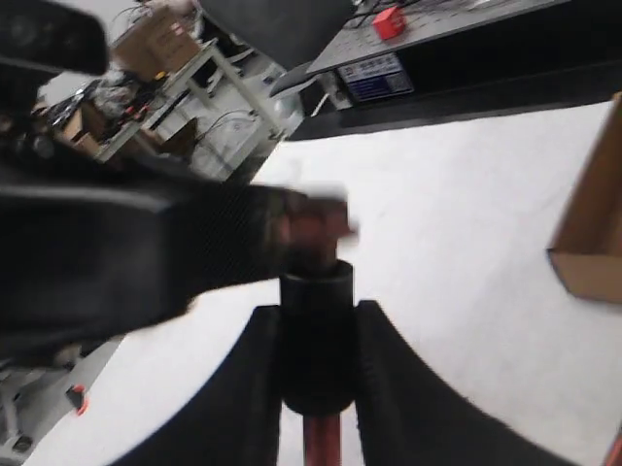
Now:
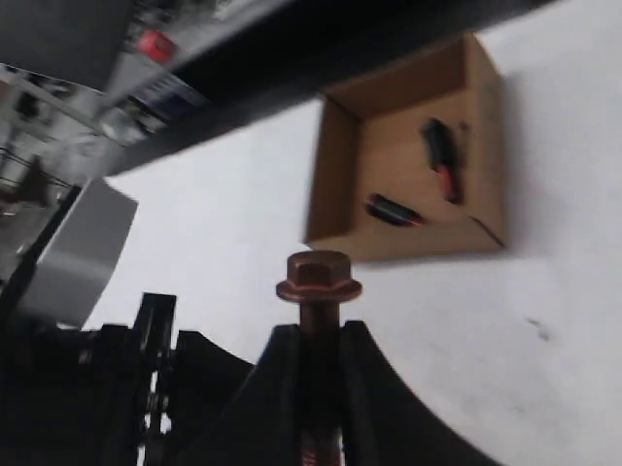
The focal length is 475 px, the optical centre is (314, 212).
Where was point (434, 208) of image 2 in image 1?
out of view
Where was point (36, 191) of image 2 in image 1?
[184, 149]
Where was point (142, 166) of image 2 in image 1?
[320, 140]
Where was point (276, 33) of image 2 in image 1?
[534, 33]
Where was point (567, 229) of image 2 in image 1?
out of view
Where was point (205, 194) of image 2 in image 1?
[393, 182]
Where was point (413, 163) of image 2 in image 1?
out of view
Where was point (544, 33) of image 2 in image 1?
out of view
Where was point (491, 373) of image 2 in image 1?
out of view
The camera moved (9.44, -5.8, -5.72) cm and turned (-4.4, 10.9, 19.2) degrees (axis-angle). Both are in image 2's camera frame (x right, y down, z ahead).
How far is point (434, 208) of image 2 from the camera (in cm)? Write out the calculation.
Match in image 1: out of view, so can't triangulate
Estimated depth ≈ 38.1 cm
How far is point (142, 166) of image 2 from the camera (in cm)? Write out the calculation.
Match in image 1: (320, 140)
Lens distortion: small
With the camera's turn undone = (320, 140) rotated by (4.4, -10.9, -19.2) degrees = (198, 118)
Disparity in x = 198 - 142 = 56 px
Pixels from centre = 198 - 314 = -116 px
Depth = (focal length × move right - pixels from centre × move ahead) / disparity = (475 × 9.44 - (-116) × (-5.72)) / 56 = (4484 - 663.52) / 56 = 3820.48 / 56 = 68.2 cm
